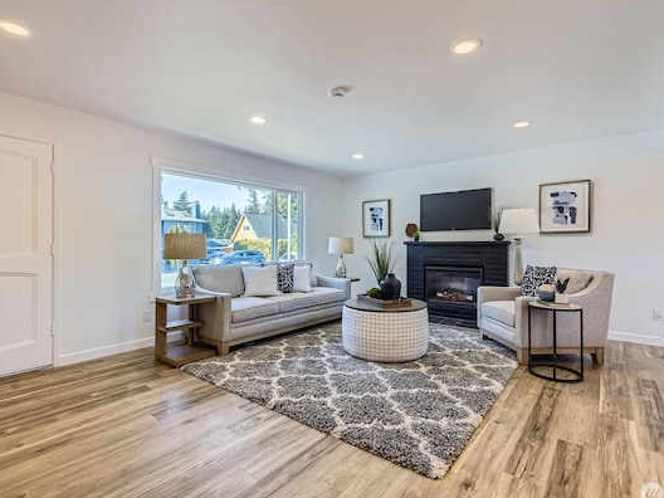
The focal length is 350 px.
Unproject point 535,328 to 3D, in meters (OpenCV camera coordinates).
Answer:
(1.84, 0.72, 3.04)

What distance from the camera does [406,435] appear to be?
78.0 inches

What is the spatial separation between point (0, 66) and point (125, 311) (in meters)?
2.23

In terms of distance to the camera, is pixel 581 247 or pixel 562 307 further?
pixel 581 247

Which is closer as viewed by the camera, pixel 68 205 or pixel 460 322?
pixel 68 205

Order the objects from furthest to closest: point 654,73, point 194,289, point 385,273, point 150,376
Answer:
point 385,273 → point 194,289 → point 150,376 → point 654,73

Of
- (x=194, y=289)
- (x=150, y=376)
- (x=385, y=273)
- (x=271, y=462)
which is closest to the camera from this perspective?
(x=271, y=462)

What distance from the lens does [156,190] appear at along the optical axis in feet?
12.9

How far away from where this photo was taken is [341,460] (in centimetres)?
181

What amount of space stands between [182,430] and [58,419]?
0.85 metres

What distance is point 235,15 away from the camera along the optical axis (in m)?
1.87

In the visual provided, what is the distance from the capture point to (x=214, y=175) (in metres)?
4.50

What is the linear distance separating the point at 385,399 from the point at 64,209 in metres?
3.23

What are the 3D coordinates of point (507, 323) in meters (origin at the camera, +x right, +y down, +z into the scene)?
(1.68, 0.71, 3.24)

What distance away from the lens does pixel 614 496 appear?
146 cm

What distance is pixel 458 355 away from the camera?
3.28 metres

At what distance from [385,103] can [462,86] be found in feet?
2.13

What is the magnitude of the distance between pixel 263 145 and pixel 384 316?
2569 mm

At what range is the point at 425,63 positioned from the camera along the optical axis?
227 centimetres

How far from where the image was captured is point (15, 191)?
10.1 ft

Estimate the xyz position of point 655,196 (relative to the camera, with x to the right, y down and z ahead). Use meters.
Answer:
(3.48, -0.56, 3.50)

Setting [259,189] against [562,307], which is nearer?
[562,307]

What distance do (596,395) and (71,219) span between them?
15.1 ft
